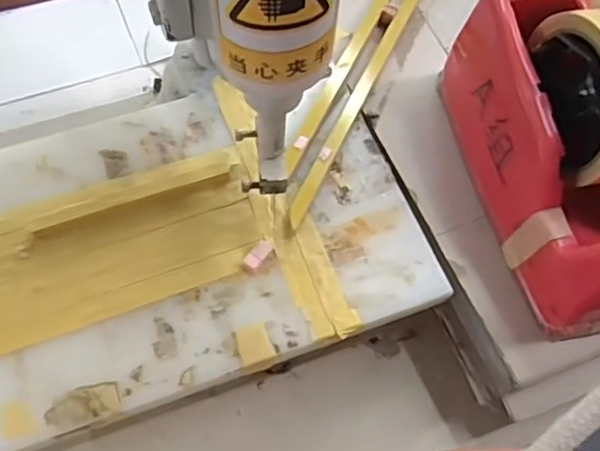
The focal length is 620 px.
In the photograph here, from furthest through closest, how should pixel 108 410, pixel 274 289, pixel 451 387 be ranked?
pixel 451 387 → pixel 274 289 → pixel 108 410

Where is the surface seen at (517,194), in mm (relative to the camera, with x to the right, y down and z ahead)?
(130, -19, 375)

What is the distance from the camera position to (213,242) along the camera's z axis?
39.6cm

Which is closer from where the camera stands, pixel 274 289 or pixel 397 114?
pixel 274 289

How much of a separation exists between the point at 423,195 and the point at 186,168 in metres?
0.16

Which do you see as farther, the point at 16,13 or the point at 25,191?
the point at 16,13

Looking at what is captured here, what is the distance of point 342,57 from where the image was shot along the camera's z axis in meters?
0.46

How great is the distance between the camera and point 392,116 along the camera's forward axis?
443 mm

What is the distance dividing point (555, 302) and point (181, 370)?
221 millimetres

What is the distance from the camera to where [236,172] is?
41.4 cm

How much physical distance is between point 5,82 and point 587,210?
0.46 metres

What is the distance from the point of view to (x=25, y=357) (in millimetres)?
358

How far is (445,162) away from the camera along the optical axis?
0.43m

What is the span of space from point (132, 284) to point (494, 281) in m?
0.23

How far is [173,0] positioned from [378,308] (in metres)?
0.22

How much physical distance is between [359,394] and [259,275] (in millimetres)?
110

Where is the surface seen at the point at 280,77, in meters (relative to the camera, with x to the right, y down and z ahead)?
(-0.009, -0.064, 0.267)

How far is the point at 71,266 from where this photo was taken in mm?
380

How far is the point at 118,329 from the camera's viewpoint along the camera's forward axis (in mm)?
368

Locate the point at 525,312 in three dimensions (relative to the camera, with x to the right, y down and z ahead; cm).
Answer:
(13.8, 5.3, 38.5)

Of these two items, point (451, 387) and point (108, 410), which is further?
point (451, 387)

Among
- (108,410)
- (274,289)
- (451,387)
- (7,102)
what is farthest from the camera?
(7,102)

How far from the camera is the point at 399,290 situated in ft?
1.28
